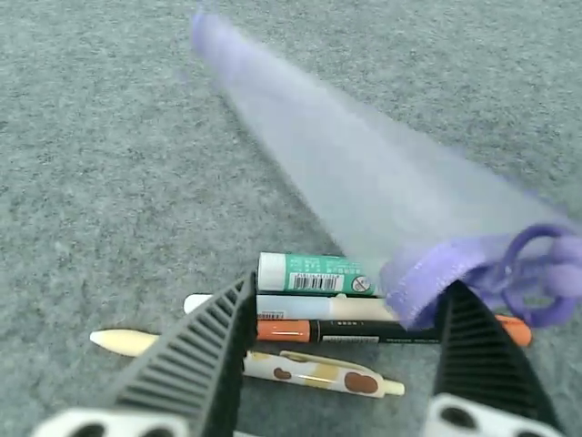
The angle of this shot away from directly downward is 38 deg.
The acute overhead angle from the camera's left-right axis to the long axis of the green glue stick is 1 deg.
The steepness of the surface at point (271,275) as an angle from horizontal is 44 deg.
